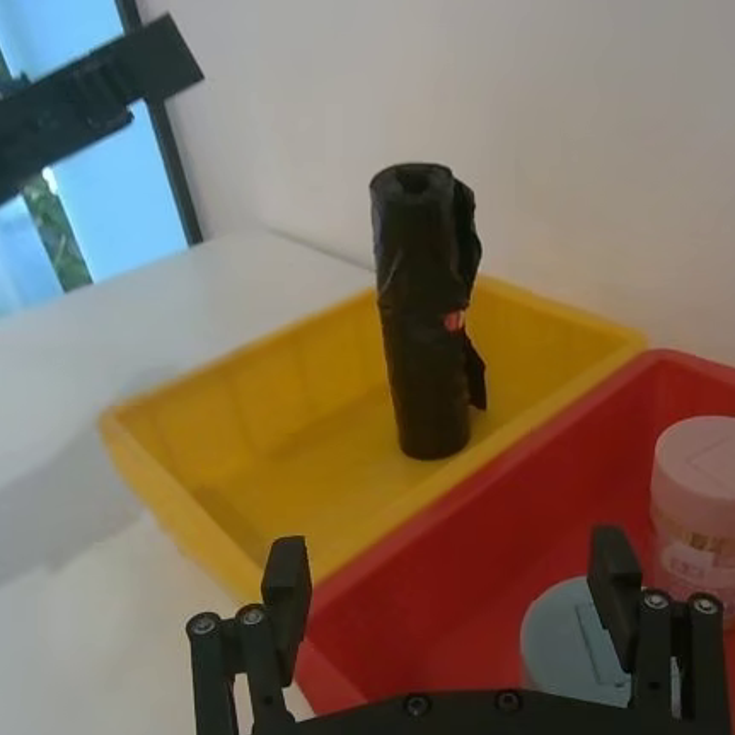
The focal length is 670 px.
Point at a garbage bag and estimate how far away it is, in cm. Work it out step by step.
Location: (423, 341)
Endpoints: (379, 315), (468, 308)
Size in pixels = sqrt((468 - 379)^2 + (315 - 308)^2) = 89 px
Real size: about 4.4 cm
Depth = focal length * real size / size in pixels = 670 * 4.4 / 89 = 33.1 cm
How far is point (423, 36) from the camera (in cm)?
45.3
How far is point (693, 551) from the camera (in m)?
0.252
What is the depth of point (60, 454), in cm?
42.7
